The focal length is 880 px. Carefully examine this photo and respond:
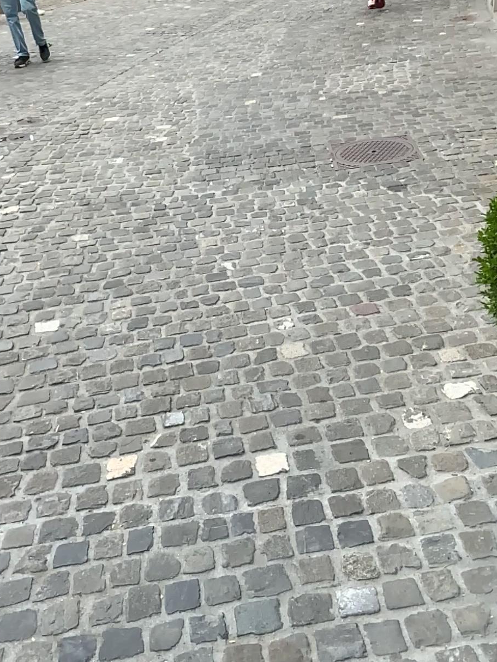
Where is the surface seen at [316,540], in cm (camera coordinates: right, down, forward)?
(17, 53, 228)

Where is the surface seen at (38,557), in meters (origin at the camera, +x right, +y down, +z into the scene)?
(-0.55, 0.59, 2.36)

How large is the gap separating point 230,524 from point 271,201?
2484 mm

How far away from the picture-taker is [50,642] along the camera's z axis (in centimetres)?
210

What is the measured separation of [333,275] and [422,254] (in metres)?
0.42

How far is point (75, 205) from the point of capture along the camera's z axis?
4876 millimetres

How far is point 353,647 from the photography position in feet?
6.46

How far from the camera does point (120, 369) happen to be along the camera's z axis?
319 centimetres

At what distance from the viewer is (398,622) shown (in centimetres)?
201

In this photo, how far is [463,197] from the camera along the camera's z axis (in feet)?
13.9

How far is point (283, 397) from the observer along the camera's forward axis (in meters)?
2.89

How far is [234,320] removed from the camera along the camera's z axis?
343cm

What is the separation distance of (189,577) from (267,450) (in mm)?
532

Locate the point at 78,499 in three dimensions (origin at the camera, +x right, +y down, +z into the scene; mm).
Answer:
(-481, 478, 2549)

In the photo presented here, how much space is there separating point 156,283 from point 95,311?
326 millimetres

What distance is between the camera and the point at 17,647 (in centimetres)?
210
